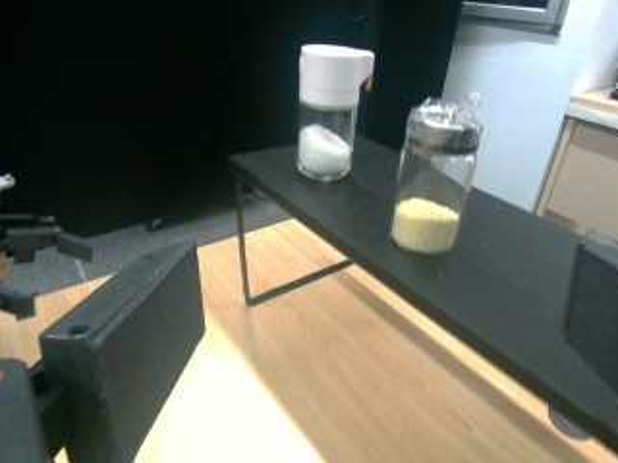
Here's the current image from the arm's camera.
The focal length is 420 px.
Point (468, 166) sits 30 cm from the camera.
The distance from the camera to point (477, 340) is 25 cm.
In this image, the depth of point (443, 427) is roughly 44 cm.
